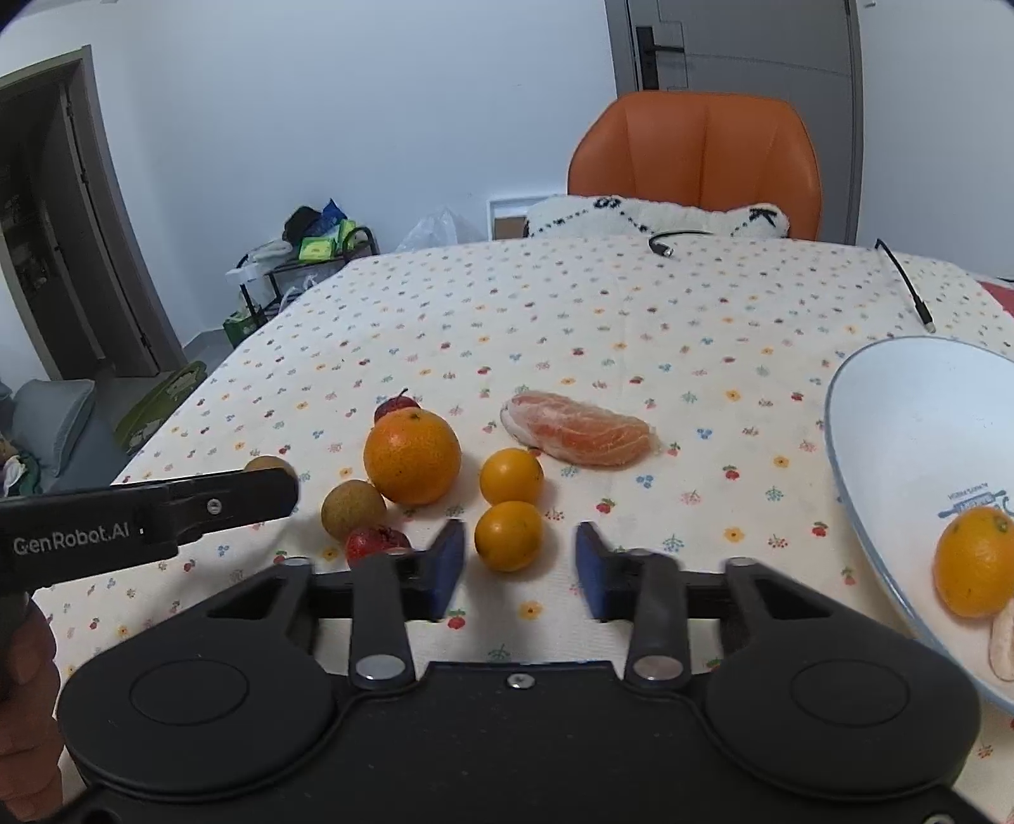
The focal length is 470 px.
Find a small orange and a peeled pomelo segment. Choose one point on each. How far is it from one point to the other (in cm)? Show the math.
Small orange: at (512, 473), depth ≈ 17.8 cm
Peeled pomelo segment: at (578, 433), depth ≈ 19.3 cm
Offset in the image plane ≈ 3.1 cm
Depth offset = 19.3 - 17.8 = 1.5 cm
Straight-line distance = √(offset in the image plane² + depth offset²) = √(3.1² + 1.5²) = 3.4 cm
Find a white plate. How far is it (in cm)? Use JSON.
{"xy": [917, 413], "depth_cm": 17.1}
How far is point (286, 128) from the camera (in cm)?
148.6
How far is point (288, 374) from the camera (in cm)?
31.1
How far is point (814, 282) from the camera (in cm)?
32.0
